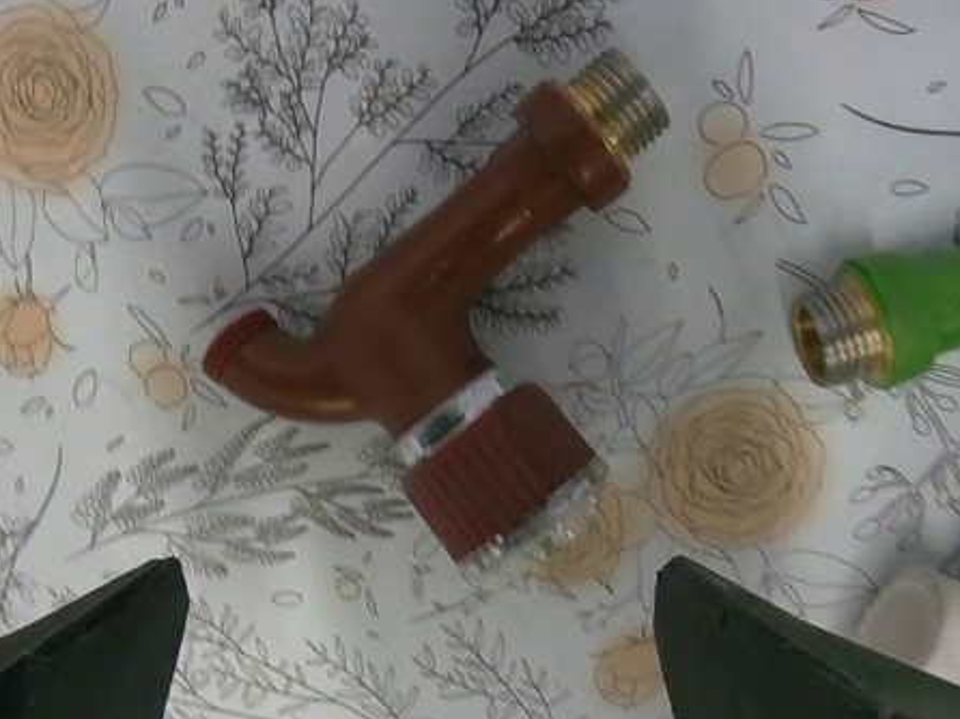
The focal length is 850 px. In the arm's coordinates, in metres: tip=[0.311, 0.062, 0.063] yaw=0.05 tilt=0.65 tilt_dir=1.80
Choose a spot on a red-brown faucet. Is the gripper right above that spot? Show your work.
Red-brown faucet: pixel (502, 476)
Where the gripper would land: (434, 540)
Gap right in the picture ≈ 0.014 m
Gap up in the picture ≈ 0.014 m
Picture right, in the arm's axes = (cos(yaw), sin(yaw)) = (cos(0.05), sin(0.05)) = (0.999, 0.050)
Picture up, in the arm's axes = (-sin(yaw), cos(yaw)) = (-0.050, 0.999)
Move = gap right × picture right + gap up × picture up = 0.014 × (0.999, 0.050) + 0.014 × (-0.050, 0.999) = (0.013, 0.015) m
New position = tip + move = (0.311, 0.062) + (0.013, 0.015) = (0.324, 0.077) m
Distance to move = √(0.013² + 0.015²) = 0.01985 m
Lined up (within 0.02 m)? 0.01985 < 0.02, so yes
